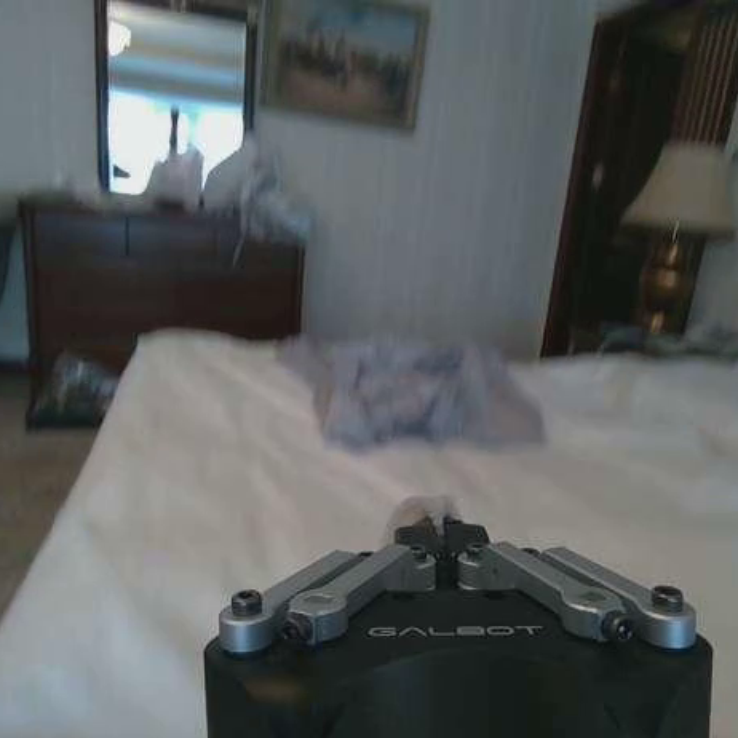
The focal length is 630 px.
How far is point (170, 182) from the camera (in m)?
2.81
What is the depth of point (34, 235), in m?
2.57
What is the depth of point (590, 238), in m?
3.66
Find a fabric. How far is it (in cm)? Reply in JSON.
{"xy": [384, 392], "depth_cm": 102.1}
